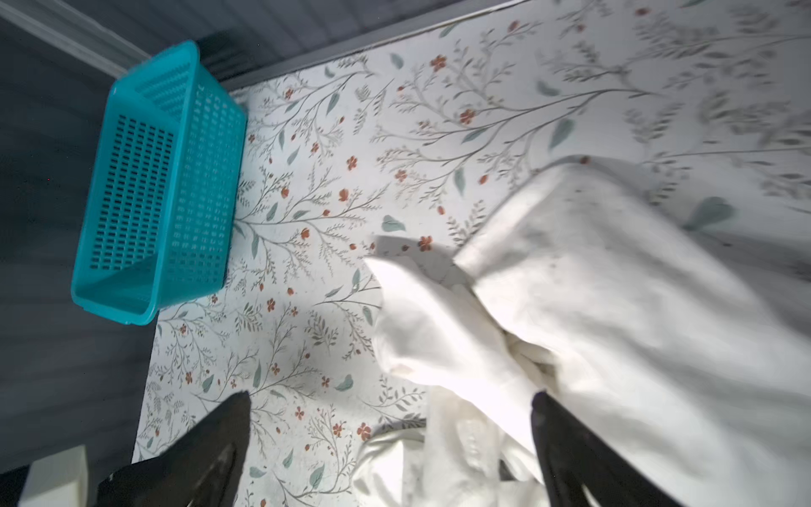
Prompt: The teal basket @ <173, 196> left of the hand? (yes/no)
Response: Yes

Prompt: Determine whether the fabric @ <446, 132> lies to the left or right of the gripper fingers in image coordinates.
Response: Right

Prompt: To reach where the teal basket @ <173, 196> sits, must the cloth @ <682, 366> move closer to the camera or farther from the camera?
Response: Farther

